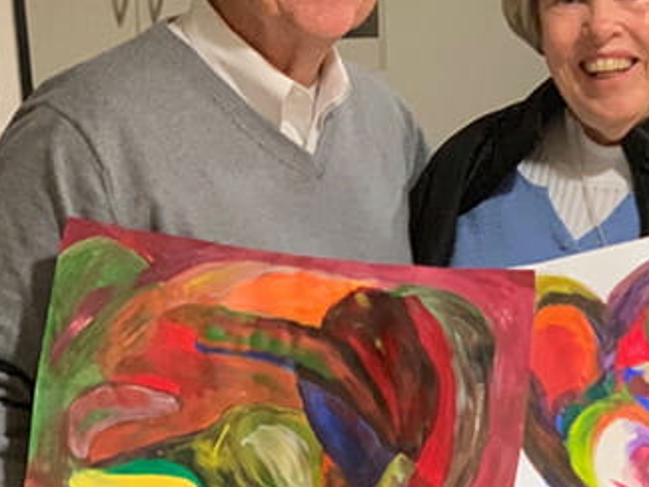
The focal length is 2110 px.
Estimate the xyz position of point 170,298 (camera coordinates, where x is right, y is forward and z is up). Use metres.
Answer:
(-0.13, 1.75, -0.05)

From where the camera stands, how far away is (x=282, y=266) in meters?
1.75

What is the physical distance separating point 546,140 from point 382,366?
11.6 inches

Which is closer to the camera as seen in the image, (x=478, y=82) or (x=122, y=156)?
(x=122, y=156)

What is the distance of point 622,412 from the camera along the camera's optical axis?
182 centimetres

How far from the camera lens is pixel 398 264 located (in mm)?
1812

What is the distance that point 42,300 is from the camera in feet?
5.73

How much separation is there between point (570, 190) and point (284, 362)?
32 cm

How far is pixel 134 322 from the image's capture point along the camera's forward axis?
1755 millimetres

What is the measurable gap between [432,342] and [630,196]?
25cm

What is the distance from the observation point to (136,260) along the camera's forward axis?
1731mm

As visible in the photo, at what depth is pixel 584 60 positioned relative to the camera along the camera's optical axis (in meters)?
1.84

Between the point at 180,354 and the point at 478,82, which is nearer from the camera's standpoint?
the point at 180,354

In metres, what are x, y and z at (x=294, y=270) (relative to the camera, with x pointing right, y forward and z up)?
(-0.02, 1.75, -0.02)

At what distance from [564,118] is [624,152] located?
0.27 ft

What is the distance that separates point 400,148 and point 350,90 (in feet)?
0.27

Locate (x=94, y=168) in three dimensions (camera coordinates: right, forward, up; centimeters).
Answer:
(-19, 175, 6)

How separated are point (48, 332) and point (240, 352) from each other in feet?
0.53

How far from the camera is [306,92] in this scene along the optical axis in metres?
1.85

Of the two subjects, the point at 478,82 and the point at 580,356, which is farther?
the point at 478,82

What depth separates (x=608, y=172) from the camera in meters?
1.89
